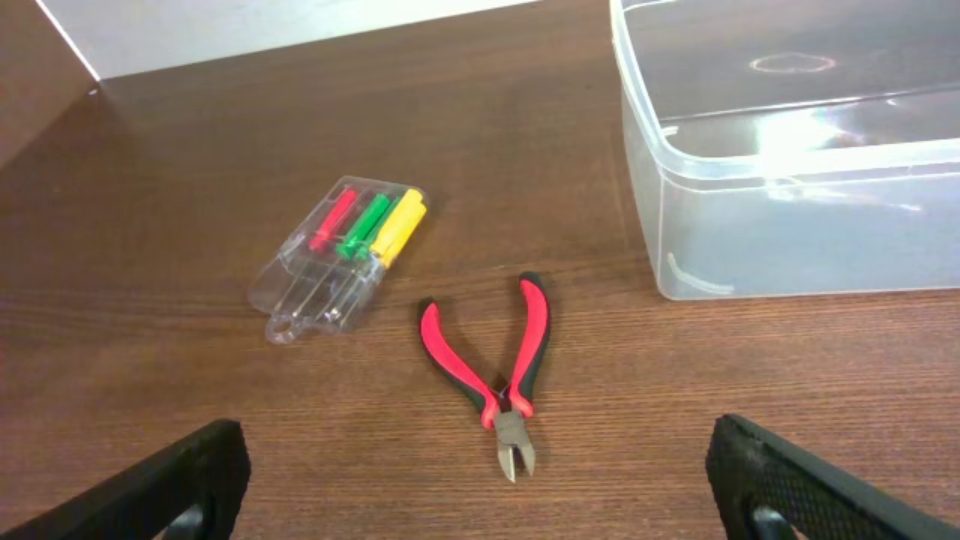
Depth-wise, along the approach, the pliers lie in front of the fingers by 9.8 cm.
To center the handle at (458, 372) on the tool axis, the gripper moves 1.1 cm left and 7.6 cm down.
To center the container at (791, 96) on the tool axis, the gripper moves 20.8 cm right and 3.5 cm up.
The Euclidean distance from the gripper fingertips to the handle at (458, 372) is 14.3 cm.
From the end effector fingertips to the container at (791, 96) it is 34.5 cm.
